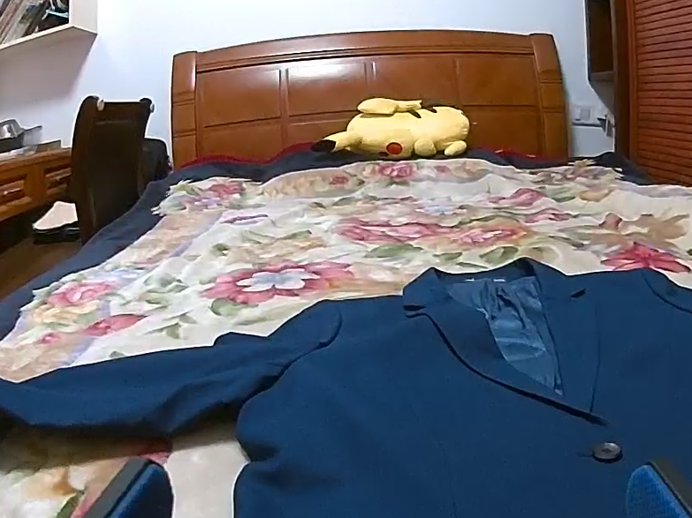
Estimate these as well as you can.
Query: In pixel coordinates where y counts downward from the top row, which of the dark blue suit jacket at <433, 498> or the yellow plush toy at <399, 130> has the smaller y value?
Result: the yellow plush toy
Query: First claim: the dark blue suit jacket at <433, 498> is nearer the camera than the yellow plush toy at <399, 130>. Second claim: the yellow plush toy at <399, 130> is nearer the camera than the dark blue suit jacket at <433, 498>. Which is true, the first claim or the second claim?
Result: the first claim
